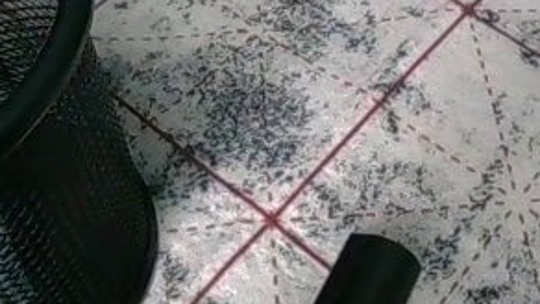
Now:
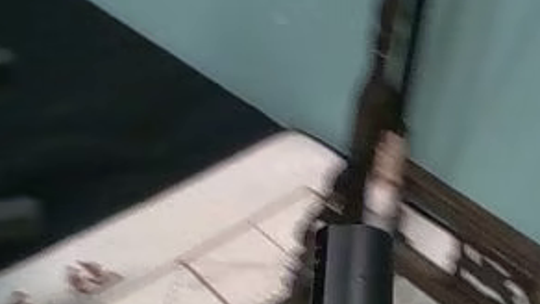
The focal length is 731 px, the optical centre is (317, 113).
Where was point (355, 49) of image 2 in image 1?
out of view
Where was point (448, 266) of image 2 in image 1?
out of view
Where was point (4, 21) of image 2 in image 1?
out of view
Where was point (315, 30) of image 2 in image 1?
out of view
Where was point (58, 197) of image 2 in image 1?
out of view
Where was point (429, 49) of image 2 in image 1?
out of view
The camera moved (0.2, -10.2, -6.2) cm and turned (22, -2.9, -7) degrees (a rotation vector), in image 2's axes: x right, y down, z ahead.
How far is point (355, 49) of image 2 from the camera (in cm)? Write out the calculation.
In image 1: out of view, so can't triangulate
Depth by eye ~ 46.1 cm
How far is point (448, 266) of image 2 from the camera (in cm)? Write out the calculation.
In image 1: out of view, so can't triangulate
Depth by eye ~ 32.8 cm
